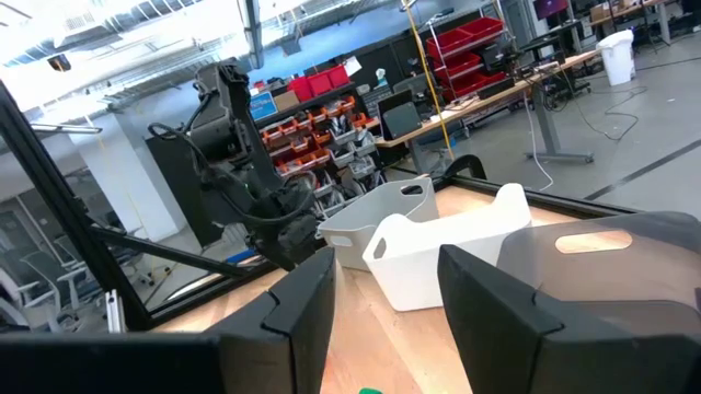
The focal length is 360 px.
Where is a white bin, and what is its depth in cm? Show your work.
Location: (615, 45)
Edges: (612, 34), (628, 80)
Size in pixels = sqrt((628 - 612)^2 + (80 - 34)^2) = 49 px
Actual size: about 58.5 cm
Depth = focal length * actual size / size in pixels = 360 * 58.5 / 49 = 429.8 cm
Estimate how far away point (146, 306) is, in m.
0.73
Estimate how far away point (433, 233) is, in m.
0.52
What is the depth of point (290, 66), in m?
4.85
